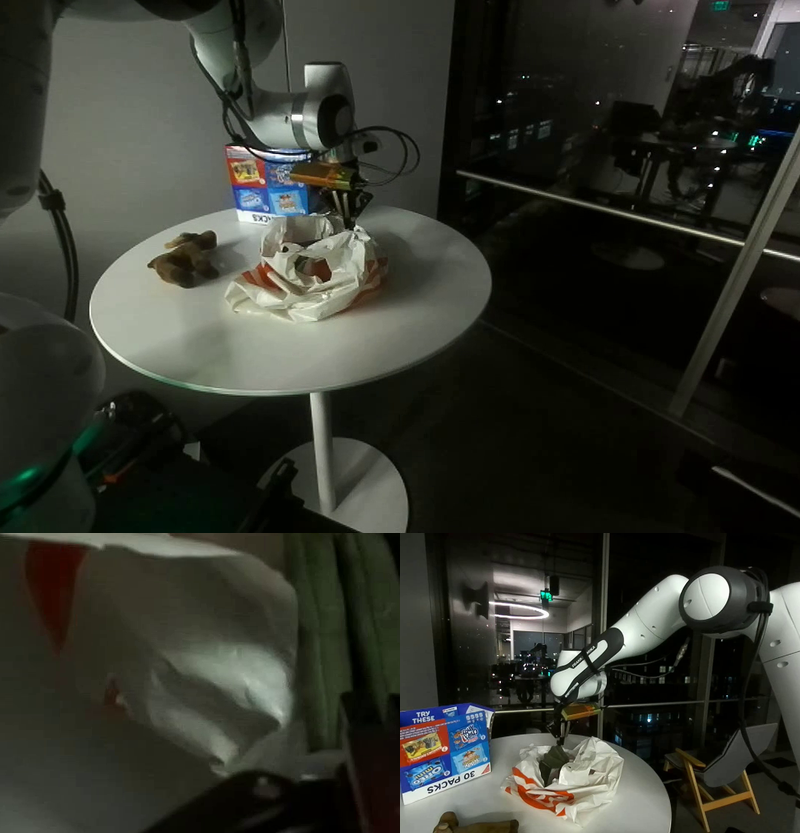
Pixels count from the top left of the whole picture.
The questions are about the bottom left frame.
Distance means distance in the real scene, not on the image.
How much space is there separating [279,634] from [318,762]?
38 mm

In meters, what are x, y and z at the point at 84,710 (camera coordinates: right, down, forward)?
(-0.048, 0.011, 0.305)

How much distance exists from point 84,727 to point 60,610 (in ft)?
0.292

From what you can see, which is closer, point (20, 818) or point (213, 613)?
point (213, 613)

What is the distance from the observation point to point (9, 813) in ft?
1.122

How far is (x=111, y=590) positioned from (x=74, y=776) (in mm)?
137

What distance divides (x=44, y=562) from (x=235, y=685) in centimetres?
7.3

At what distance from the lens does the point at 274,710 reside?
7.82 inches

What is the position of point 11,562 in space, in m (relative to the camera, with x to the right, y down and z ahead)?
(-0.069, -0.044, 0.267)

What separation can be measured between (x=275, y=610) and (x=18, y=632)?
0.422ft

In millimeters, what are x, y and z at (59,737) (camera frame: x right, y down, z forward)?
(-60, 23, 314)

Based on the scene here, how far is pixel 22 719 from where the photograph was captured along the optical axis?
31.0 centimetres

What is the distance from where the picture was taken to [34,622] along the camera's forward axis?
11.10 inches

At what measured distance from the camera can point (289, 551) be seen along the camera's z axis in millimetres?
199

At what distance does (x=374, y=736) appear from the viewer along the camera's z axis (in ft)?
0.464

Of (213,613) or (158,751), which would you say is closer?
(213,613)

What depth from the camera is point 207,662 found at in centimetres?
20.3

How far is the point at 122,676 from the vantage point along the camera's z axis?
0.224m

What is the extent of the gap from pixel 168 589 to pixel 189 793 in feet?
0.480

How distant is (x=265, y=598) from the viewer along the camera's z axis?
0.192 meters
